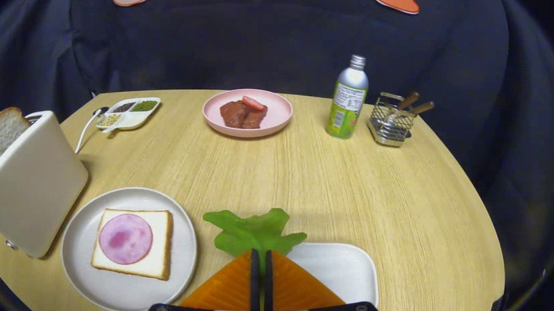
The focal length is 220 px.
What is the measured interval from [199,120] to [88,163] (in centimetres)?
27.8

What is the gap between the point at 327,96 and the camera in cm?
68.9

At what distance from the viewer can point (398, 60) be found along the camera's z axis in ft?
1.858

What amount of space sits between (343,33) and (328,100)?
24.7cm

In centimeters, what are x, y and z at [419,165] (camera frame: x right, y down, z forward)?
(31.9, 2.4, 42.2)

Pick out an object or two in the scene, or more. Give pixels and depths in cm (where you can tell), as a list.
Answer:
- bread [161, 243]: 21.3 cm
- pink plate [279, 112]: 52.6 cm
- wire basket [390, 120]
- toaster [28, 182]
- slice [3, 132]
- greens [252, 232]

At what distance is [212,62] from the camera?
64.7 cm

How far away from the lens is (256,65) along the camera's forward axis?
0.642 meters

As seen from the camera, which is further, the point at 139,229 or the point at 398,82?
the point at 398,82

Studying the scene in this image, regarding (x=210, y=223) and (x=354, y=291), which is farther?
(x=210, y=223)

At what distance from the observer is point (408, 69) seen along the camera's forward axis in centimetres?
58.0

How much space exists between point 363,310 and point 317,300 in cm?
2.5

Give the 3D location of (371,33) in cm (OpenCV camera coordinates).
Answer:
(28.7, -41.5, 52.0)

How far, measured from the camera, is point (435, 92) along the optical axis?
0.604 meters

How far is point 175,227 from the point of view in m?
0.247

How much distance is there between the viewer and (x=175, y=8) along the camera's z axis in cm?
50.4

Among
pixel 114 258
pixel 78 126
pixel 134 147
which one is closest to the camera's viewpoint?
pixel 114 258

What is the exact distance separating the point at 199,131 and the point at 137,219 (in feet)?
0.880
